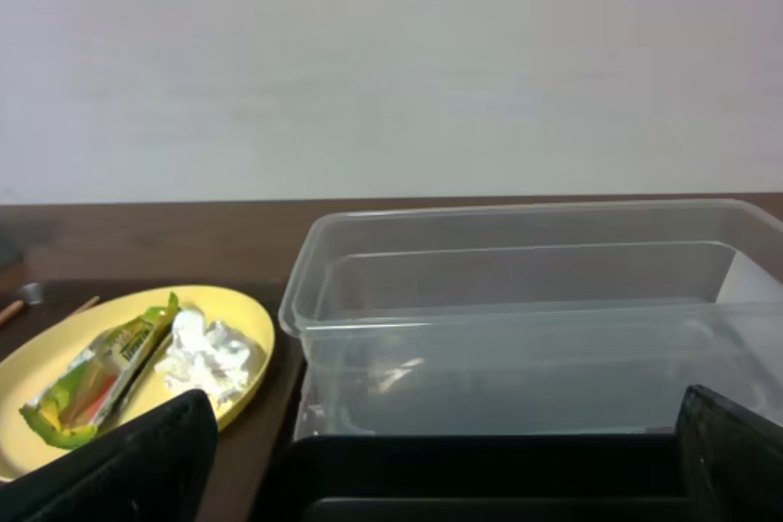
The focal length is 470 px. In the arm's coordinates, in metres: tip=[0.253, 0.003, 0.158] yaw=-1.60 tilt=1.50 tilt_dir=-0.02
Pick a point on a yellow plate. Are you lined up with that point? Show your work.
Yellow plate: pixel (13, 451)
Going straight down, the gripper lands: below the image
Gap right in the image ≈ -0.261 m
Gap up in the image ≈ 0.121 m
Image right, in the arm's axes = (cos(yaw), sin(yaw)) = (cos(-1.60), sin(-1.60)) = (-0.029, -1.000)
Image up, in the arm's axes = (-sin(yaw), cos(yaw)) = (1.000, -0.029)
Move = gap right × image right + gap up × image up = -0.261 × (-0.029, -1.000) + 0.121 × (1.000, -0.029) = (0.129, 0.257) m
Goal = tip + move = (0.253, 0.003) + (0.129, 0.257) = (0.382, 0.260) m
Distance to move = √(0.129² + 0.257²) = 0.288 m
Lined up (within 0.02 m)? 0.288 ≥ 0.02, so no
